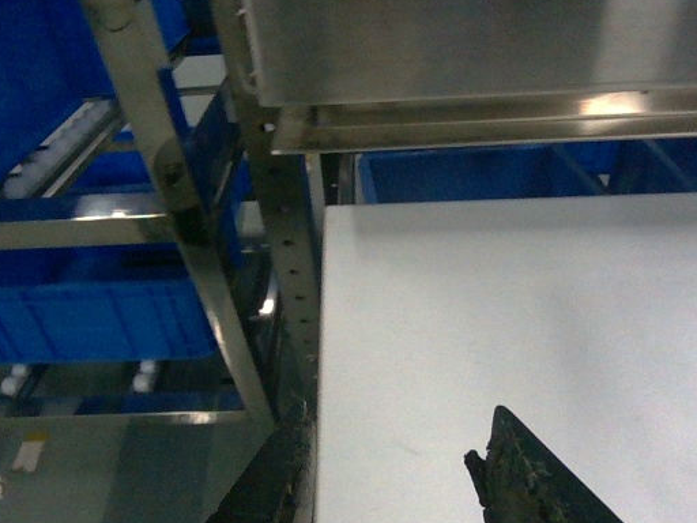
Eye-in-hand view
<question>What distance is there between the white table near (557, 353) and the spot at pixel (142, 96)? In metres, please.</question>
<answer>Around 0.365 metres.</answer>
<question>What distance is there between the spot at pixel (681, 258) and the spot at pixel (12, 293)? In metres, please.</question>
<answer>Around 0.879 metres.</answer>
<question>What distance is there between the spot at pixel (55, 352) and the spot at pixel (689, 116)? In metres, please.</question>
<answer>Around 0.938 metres.</answer>
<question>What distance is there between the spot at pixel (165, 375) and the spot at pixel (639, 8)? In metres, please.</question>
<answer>Around 0.870 metres.</answer>
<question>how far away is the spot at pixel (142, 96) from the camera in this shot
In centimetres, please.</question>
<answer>Close to 44.3 centimetres.</answer>
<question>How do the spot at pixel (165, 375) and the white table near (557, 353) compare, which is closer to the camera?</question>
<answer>The nearer one is the white table near (557, 353).</answer>
